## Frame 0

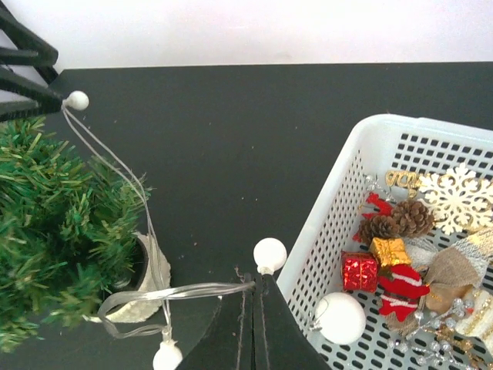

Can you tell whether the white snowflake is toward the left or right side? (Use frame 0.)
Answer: right
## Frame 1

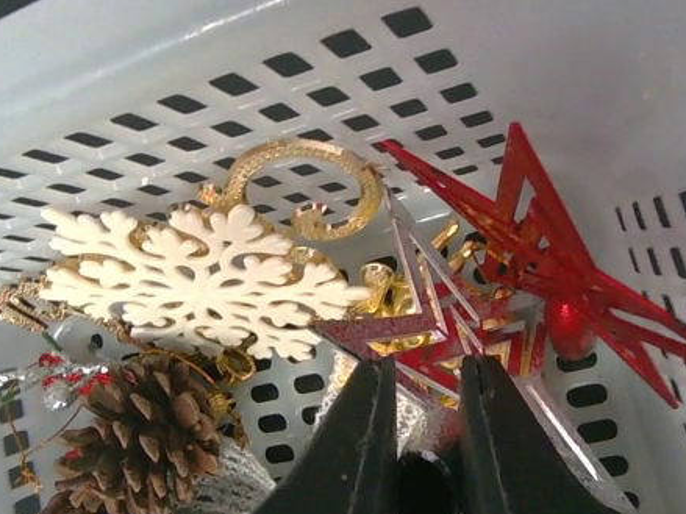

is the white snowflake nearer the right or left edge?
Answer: left
